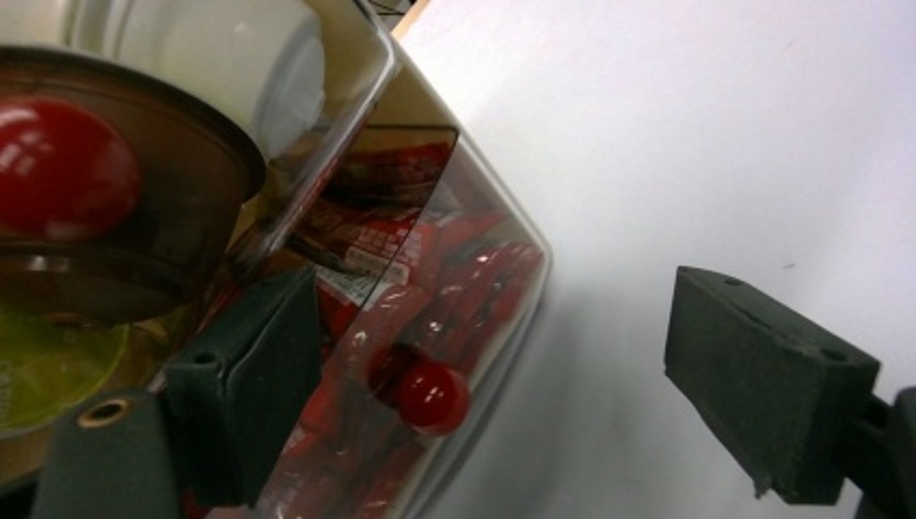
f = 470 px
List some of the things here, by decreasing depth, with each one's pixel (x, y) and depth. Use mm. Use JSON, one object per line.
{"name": "red snack packet", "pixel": [482, 286], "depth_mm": 137}
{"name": "clear plastic container", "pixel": [420, 254], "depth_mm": 121}
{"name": "red snack packet", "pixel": [405, 245], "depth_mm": 118}
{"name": "red ball", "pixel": [433, 398], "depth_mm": 106}
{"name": "green plastic lid", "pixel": [46, 368], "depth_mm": 86}
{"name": "brown plastic bowl", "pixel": [197, 167], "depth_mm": 80}
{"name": "red ball", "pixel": [68, 174], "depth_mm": 54}

